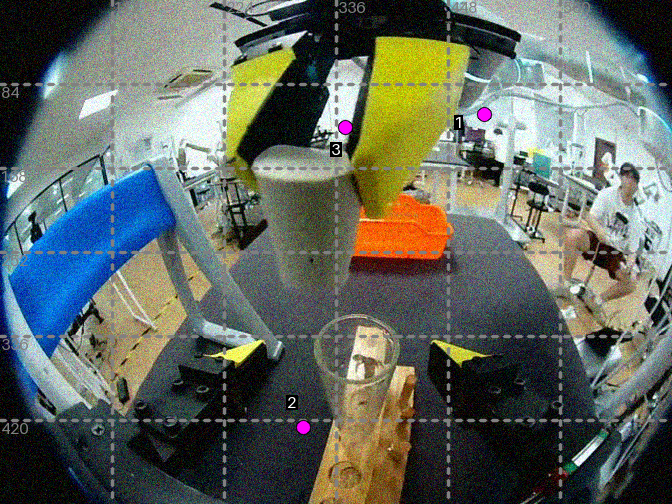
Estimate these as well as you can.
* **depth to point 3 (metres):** 4.35
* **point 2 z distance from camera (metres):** 0.19
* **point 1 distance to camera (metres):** 3.47
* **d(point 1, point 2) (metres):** 5.76
